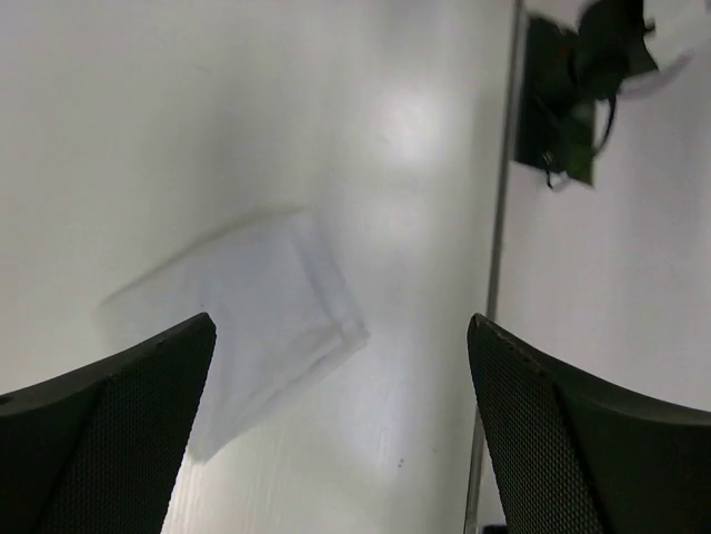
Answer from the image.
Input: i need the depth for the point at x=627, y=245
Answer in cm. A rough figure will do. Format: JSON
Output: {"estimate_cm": 57}
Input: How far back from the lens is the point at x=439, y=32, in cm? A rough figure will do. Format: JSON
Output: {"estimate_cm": 51}
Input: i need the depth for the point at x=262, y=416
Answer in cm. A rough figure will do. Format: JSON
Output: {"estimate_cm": 41}
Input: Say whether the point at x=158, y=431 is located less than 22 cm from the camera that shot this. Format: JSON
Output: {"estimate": true}
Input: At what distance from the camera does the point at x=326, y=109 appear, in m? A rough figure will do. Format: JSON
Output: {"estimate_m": 0.46}
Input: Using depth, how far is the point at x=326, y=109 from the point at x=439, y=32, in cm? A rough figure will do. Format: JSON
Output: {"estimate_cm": 18}
